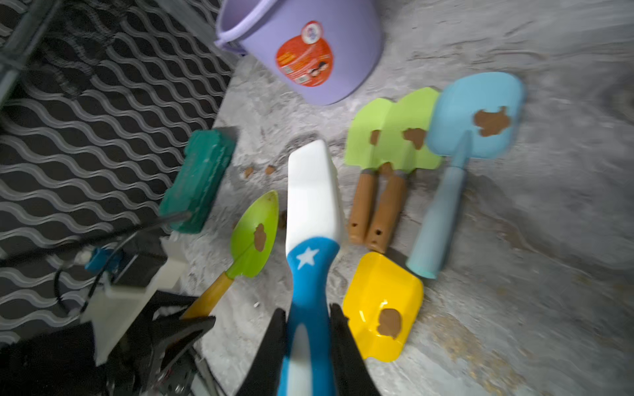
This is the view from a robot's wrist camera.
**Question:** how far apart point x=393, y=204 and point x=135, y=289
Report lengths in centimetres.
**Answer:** 24.6 cm.

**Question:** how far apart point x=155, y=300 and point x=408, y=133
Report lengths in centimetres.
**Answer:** 33.3 cm.

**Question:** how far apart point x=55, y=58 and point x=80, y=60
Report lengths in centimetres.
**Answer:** 4.2 cm.

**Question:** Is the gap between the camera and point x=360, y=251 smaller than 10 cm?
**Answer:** No.

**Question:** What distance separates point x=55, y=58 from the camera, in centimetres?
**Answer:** 49.6 cm.

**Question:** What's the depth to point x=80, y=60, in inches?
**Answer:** 20.7 in.

